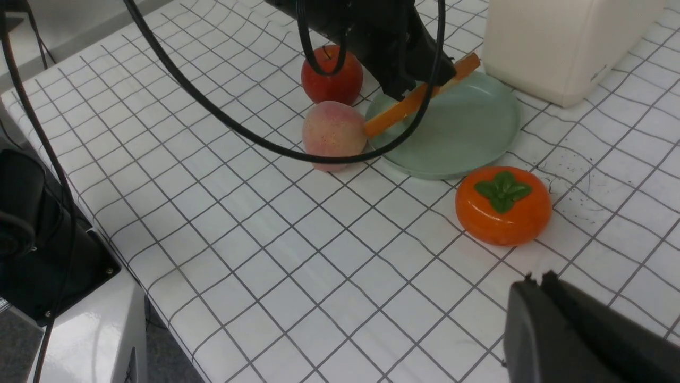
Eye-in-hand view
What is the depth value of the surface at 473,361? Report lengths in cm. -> 42.4 centimeters
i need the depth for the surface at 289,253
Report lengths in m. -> 0.527 meters
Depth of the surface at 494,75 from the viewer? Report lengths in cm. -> 61.7 centimeters
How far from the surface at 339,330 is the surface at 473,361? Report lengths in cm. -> 12.5 centimeters
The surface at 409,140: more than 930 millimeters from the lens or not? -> No
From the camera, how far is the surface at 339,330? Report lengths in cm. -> 46.2 centimeters
